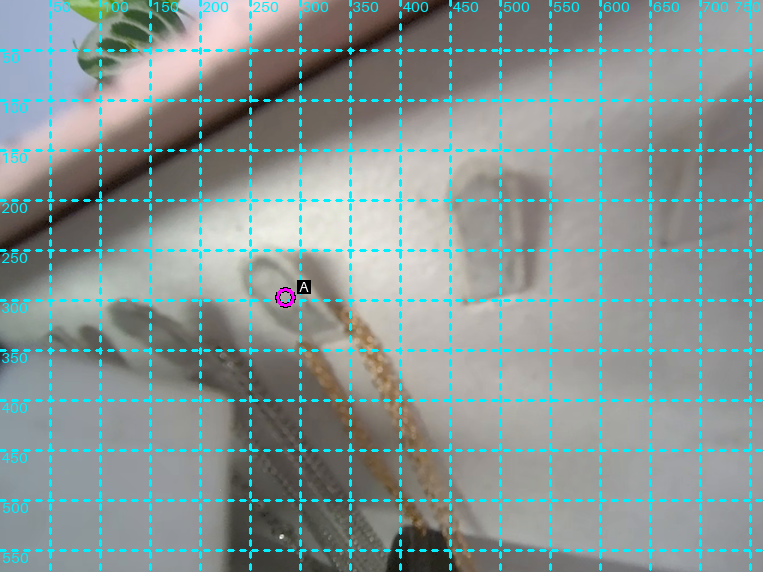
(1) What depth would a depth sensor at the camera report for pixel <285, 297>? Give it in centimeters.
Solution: Roughly 6.4 centimeters.
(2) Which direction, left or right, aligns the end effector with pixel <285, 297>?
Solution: Looks like left.
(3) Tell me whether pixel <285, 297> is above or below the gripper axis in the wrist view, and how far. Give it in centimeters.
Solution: 6.3 centimeters up in the tool frame.
